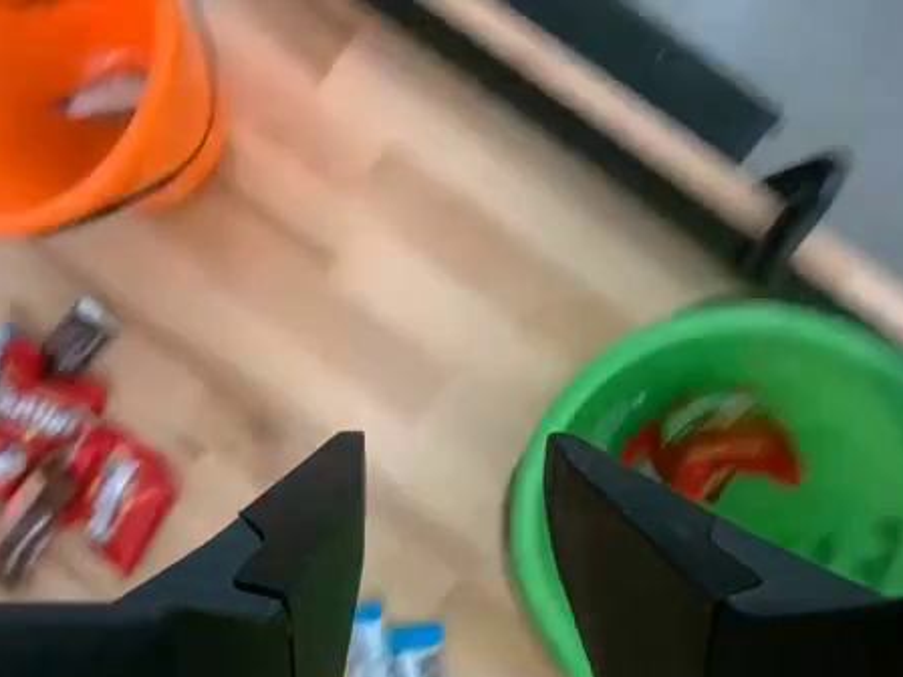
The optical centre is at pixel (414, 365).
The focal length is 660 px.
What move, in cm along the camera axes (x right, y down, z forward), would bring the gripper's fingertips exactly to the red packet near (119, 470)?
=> (-19.5, 5.2, 30.4)
